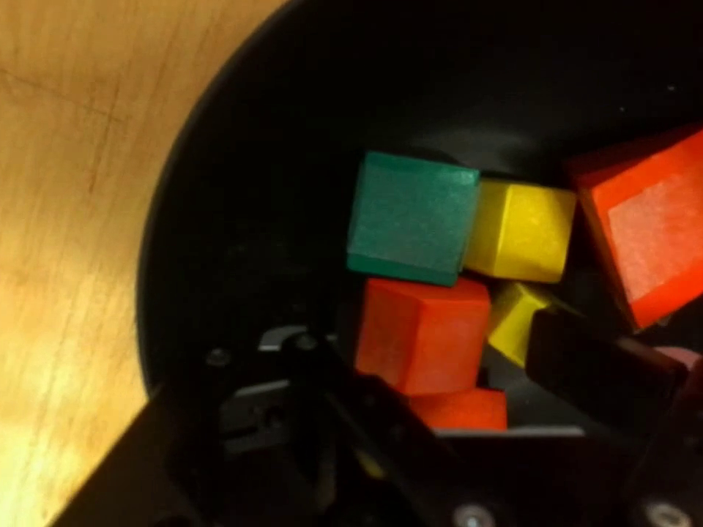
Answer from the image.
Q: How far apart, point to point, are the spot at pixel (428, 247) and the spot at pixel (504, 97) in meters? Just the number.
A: 0.050
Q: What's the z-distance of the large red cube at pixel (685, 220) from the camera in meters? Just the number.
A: 0.148
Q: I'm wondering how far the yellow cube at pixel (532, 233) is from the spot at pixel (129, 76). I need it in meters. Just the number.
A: 0.131
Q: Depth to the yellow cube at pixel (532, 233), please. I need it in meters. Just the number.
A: 0.157
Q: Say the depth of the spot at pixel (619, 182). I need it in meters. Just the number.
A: 0.144
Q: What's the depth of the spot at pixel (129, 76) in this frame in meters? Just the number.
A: 0.165
